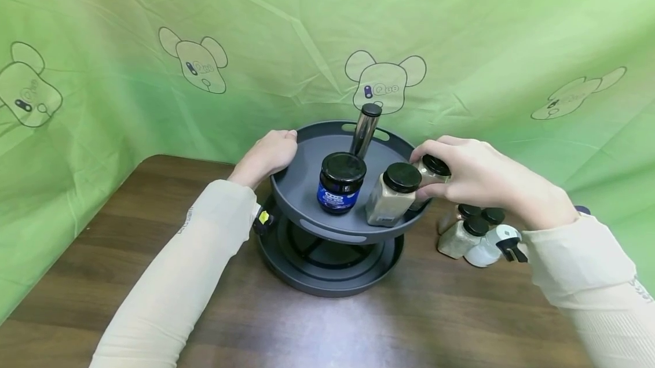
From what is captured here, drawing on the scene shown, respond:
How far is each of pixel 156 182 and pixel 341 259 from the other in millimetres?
451

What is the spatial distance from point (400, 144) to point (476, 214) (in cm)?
22.5

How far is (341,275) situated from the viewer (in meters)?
0.510

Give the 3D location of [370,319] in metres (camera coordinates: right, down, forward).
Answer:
(0.075, 0.265, 0.469)

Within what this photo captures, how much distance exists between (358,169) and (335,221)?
0.096 m

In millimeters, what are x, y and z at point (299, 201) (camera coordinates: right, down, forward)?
(-41, 30, 395)

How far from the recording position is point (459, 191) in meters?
0.301

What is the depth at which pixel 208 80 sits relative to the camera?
48.7 cm

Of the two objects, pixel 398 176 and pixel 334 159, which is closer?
pixel 398 176

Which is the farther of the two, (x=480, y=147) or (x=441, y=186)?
(x=441, y=186)

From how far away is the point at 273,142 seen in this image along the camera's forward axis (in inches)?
15.01

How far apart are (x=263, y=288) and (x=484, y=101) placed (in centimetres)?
51.5

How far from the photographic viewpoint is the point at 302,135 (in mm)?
482

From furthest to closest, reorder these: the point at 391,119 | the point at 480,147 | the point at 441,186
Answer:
the point at 391,119 > the point at 441,186 > the point at 480,147

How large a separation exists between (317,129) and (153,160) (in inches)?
17.66

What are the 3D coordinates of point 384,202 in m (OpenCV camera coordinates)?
(0.070, 0.026, 0.333)

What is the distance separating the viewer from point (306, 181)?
1.383 ft

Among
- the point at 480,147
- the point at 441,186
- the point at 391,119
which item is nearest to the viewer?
the point at 480,147

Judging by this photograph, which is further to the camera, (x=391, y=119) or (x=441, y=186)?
(x=391, y=119)

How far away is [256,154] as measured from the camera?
35.3cm

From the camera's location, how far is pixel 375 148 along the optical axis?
47.8 cm

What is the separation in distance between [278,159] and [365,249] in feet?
1.011

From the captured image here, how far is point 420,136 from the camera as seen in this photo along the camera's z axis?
1.637ft
